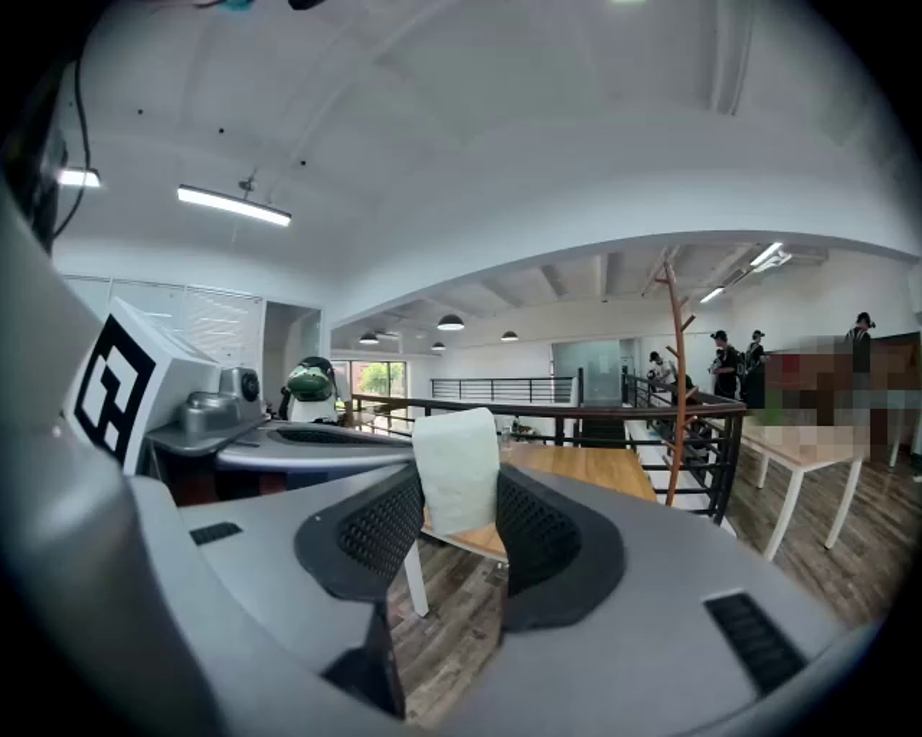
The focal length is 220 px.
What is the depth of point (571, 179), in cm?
133.6
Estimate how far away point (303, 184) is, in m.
1.87
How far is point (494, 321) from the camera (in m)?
6.88
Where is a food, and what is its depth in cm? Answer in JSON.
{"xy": [457, 467], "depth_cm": 7.9}
